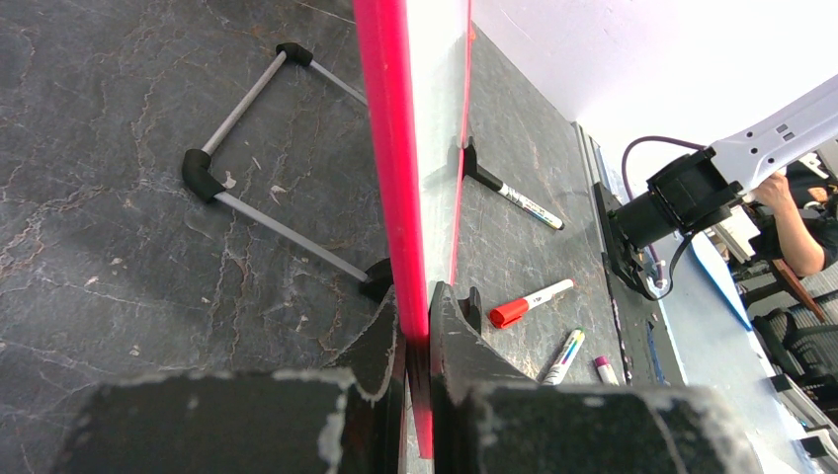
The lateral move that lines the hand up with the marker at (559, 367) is 3.8 inches right.
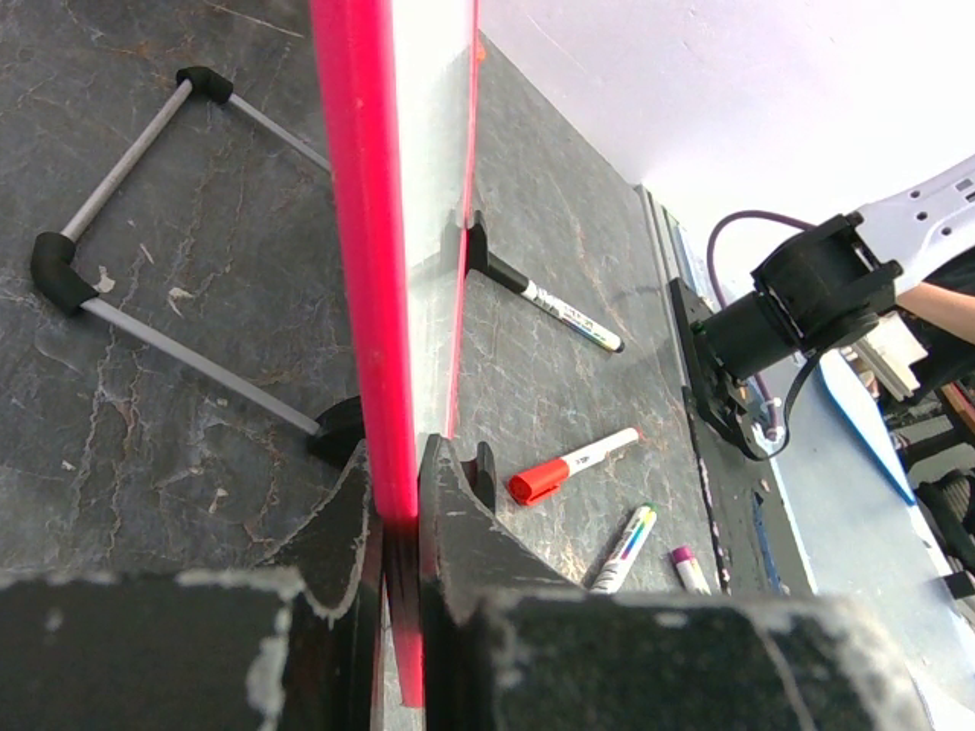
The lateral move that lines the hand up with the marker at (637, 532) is 4.5 inches right.
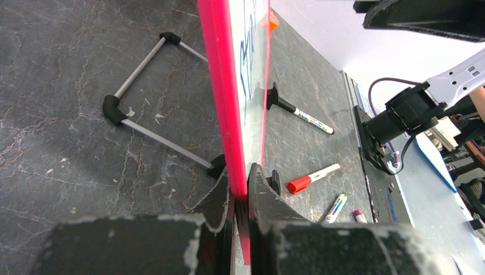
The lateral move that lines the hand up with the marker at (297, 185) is 2.3 inches right.
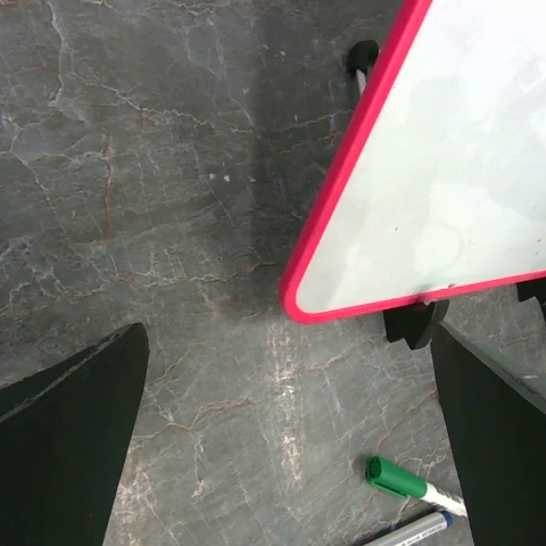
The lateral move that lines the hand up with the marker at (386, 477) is 1.9 inches right.
